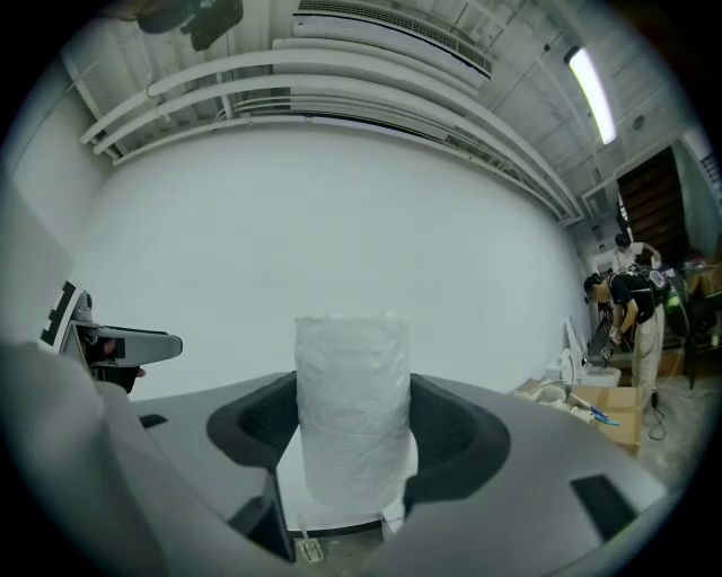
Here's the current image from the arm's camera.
How far back from the lens is the spot at (486, 150)?
1: 1081 mm
2: 677 mm
3: 1726 mm
Answer:
1
closer one? the spot at (298, 313) / the spot at (360, 260)
1: the spot at (298, 313)
2: the spot at (360, 260)
Answer:
1
What's the camera's distance to the spot at (394, 143)?
1: 525 mm
2: 1017 mm
Answer:
2
What depth does the camera see the spot at (219, 185) at?
1: 233 mm
2: 391 mm
3: 656 mm
Answer:
3
The spot at (261, 243): less than 1000 mm from camera?
1: Yes
2: No
Answer:
1
How far from the spot at (219, 185) is the spot at (288, 302)?
1: 757 mm
2: 1903 mm
3: 1201 mm
4: 478 mm
Answer:
1
Compute the depth of the spot at (288, 302) in camera coordinates.
1: 633 mm
2: 1299 mm
Answer:
1
